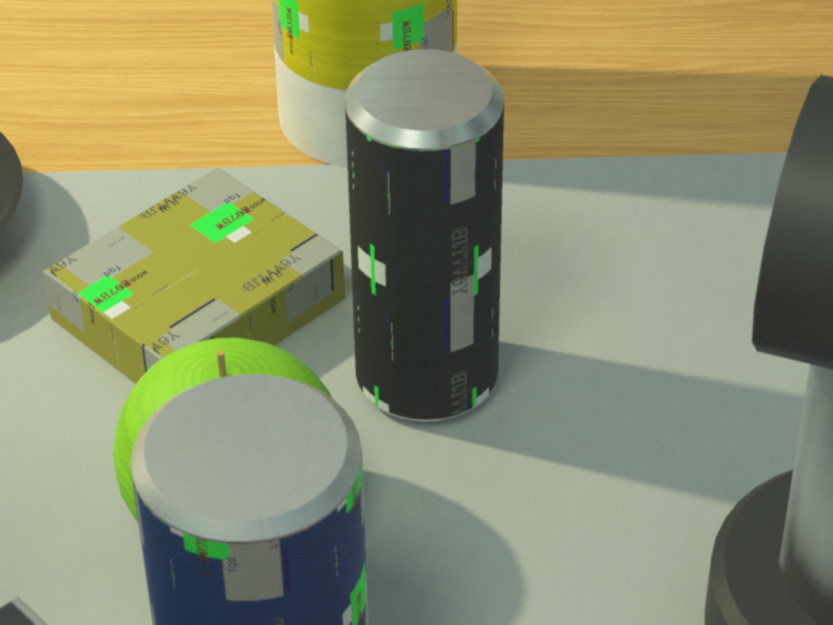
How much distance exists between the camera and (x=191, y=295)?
82.1 cm

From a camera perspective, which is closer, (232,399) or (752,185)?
(232,399)

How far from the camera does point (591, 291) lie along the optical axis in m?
0.859

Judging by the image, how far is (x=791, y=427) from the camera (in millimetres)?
804

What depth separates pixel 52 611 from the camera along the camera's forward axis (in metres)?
0.744

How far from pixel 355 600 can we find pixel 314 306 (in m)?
0.208

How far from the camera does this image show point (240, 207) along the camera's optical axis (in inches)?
33.77

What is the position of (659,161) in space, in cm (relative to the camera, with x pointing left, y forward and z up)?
(-10.1, 91.8, 6.3)

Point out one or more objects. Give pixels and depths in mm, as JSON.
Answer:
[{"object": "can", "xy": [425, 232], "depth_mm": 741}]

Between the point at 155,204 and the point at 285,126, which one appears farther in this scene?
the point at 285,126

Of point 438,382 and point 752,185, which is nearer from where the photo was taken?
point 438,382

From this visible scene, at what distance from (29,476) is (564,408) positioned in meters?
0.195

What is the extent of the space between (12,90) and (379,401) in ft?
0.847

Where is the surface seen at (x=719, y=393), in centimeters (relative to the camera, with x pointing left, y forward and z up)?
(-11.2, 81.7, -3.0)

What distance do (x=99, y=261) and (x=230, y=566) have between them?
246 millimetres

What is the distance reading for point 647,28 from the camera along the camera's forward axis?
98.9cm

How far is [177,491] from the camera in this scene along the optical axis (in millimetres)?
617

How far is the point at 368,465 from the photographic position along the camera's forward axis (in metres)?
0.792
